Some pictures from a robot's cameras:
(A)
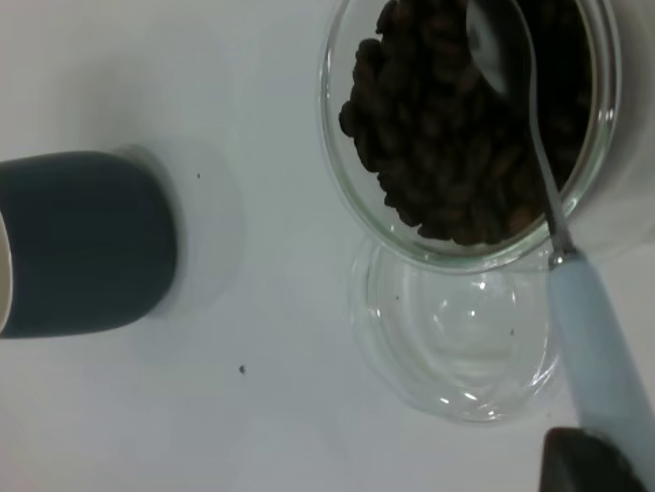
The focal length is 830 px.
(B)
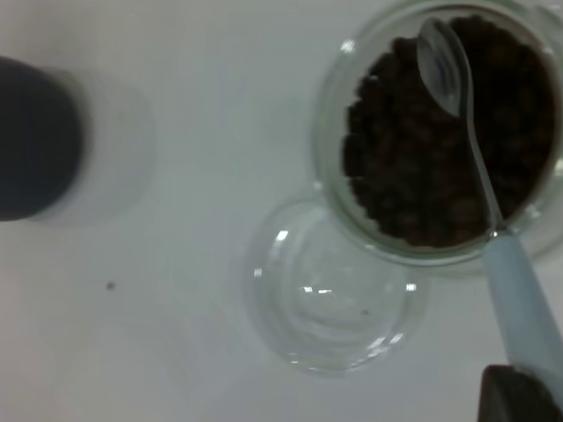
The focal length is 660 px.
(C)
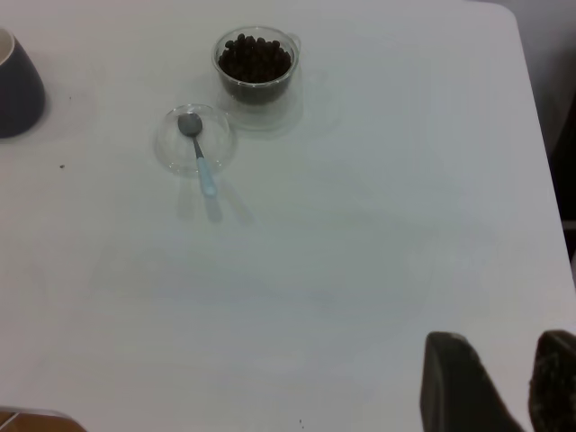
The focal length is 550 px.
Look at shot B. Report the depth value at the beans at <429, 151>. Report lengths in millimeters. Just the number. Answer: 222
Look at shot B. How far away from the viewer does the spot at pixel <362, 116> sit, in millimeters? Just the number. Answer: 236
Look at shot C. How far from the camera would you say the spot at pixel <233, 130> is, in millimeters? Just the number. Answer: 603
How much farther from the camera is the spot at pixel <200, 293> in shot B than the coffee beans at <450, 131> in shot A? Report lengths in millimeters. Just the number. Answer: 143
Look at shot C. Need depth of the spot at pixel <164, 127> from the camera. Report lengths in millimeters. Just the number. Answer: 602
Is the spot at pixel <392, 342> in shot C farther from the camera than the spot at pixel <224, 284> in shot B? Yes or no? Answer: Yes
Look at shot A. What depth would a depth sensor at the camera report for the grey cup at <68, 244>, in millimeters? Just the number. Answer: 386
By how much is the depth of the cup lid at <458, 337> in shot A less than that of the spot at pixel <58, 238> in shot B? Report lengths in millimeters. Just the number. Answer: 102
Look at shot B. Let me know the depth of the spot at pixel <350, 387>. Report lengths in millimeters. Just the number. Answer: 309
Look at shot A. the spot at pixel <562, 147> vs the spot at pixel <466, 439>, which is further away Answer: spot at pixel <466, 439>
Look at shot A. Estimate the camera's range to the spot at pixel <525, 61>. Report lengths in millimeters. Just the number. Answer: 199
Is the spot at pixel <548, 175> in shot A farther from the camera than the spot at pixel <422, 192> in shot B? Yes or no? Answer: No
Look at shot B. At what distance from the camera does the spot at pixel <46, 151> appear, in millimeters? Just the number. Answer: 381
